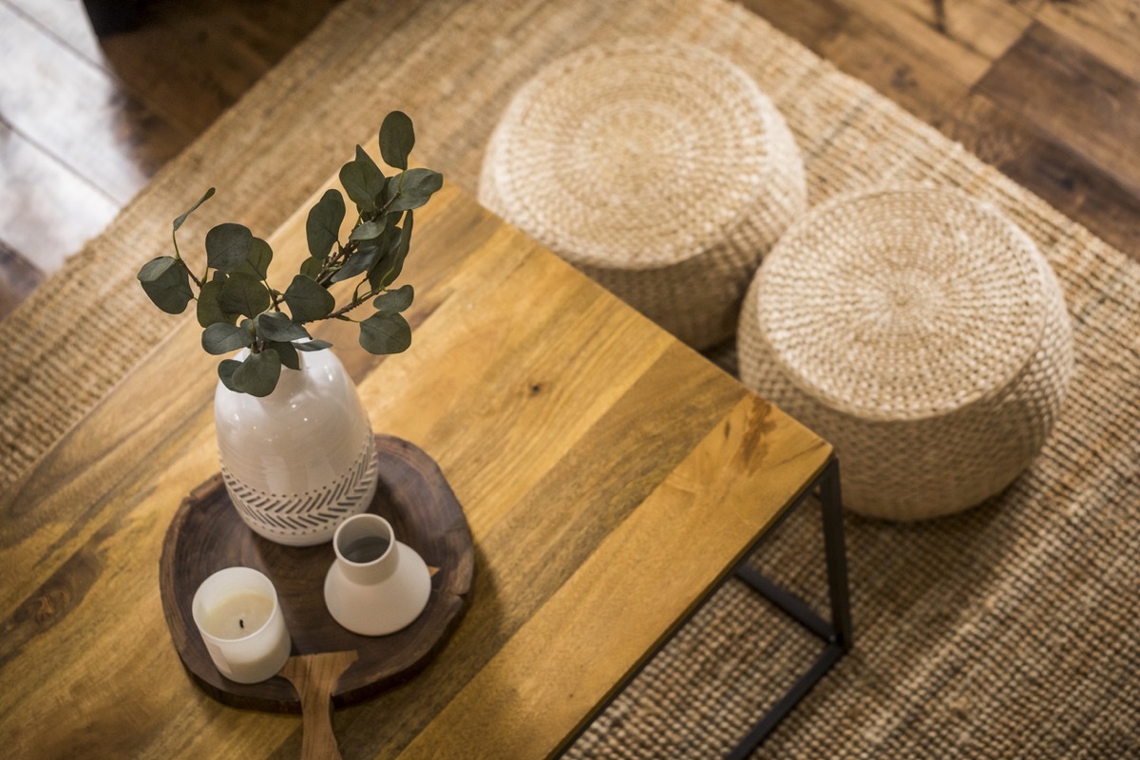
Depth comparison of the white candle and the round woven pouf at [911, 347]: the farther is the round woven pouf.
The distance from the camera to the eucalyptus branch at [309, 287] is 1.78 m.
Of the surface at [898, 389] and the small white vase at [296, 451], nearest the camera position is the small white vase at [296, 451].
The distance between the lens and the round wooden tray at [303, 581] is 2.09 m.
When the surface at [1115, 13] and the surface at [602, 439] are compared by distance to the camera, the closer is the surface at [602, 439].
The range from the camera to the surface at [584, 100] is 2.66 m.
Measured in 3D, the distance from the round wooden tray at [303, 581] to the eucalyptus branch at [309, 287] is 0.42 m.
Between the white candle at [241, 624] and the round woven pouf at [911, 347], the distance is 0.88 m.
